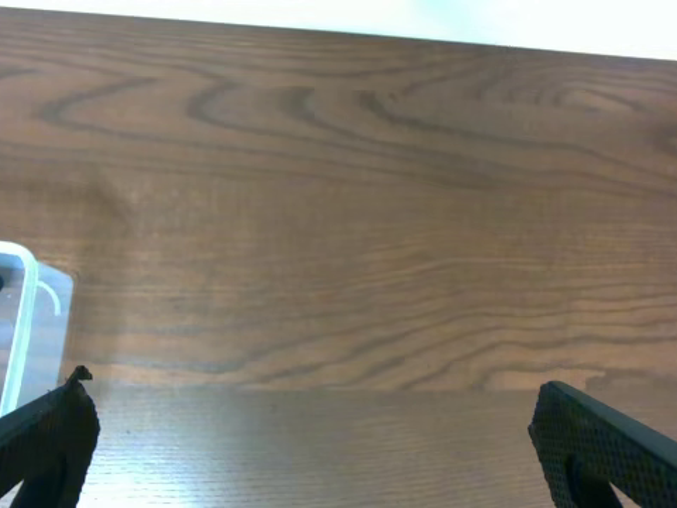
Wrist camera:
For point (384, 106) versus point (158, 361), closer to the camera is point (158, 361).
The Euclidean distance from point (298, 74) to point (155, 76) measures 0.138 m.
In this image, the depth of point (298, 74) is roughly 0.451 m.
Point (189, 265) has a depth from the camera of 0.406 m.
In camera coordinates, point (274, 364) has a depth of 0.404 m.
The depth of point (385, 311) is 0.427 m.
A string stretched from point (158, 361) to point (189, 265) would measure 0.088 m.
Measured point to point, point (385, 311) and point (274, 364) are 0.112 m apart.
